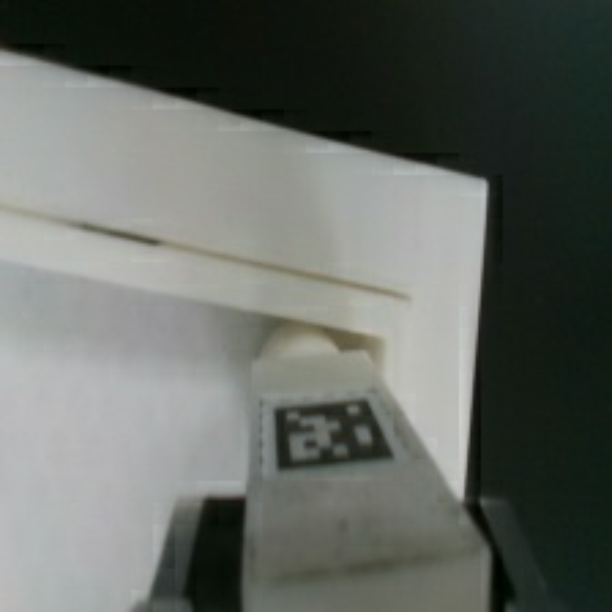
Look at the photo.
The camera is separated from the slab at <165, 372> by 14.0 centimetres.
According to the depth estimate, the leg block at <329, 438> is 7.7 centimetres from the camera.
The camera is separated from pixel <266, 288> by 11.7 centimetres.
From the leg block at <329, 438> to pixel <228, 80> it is 8.8 centimetres.
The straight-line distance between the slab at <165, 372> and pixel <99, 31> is 6.3 centimetres.
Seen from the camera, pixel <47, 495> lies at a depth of 13.6 centimetres.
